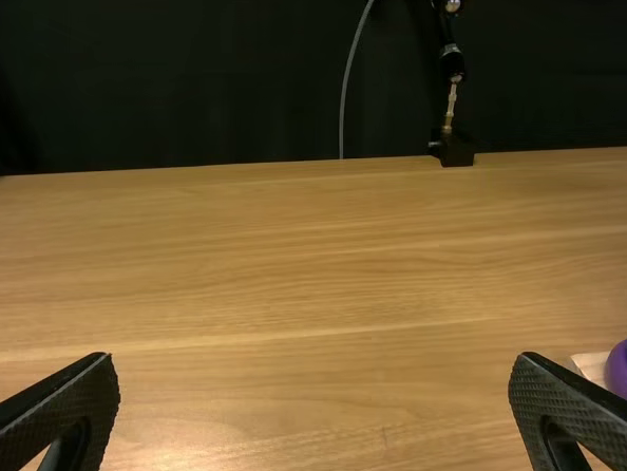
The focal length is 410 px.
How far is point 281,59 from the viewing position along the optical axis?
2.033 feet

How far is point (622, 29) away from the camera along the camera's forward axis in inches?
25.51

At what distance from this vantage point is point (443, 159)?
0.590 metres

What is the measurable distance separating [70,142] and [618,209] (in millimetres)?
772

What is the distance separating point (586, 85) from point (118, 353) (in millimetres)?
788

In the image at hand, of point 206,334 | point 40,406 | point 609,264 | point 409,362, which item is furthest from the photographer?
point 609,264

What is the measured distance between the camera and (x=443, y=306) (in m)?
0.338

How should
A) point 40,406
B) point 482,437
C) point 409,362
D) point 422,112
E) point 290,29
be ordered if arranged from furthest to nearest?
1. point 422,112
2. point 290,29
3. point 409,362
4. point 482,437
5. point 40,406

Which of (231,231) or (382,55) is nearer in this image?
(231,231)

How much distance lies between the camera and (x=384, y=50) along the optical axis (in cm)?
62.7

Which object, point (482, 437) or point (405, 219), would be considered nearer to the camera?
point (482, 437)

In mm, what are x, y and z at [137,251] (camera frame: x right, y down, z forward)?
(-176, 16, 409)

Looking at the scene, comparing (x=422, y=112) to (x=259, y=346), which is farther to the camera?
(x=422, y=112)

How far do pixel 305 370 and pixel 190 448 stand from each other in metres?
0.087

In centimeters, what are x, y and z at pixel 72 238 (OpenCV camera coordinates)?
(-25.6, 0.3, 43.1)

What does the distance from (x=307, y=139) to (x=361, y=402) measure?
500 mm

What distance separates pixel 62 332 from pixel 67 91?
45.4 centimetres

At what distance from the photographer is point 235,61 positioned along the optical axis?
61.5cm

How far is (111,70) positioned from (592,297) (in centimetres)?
66.4

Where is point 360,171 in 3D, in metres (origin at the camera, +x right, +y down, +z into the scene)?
(0.065, -0.089, 0.577)

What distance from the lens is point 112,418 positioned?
0.079 metres

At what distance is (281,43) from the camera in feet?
1.998

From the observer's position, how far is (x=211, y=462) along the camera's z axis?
22.9 centimetres
